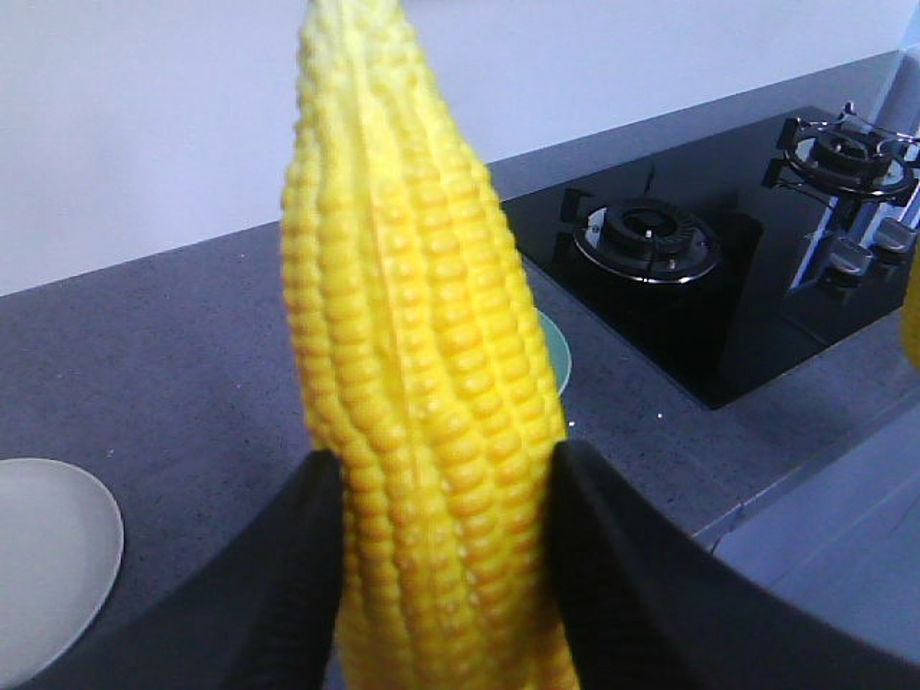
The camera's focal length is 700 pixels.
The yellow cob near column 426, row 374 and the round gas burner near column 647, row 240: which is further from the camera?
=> The round gas burner.
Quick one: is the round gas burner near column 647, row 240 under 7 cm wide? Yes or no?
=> No.
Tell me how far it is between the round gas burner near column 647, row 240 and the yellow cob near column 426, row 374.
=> 74.5 cm.
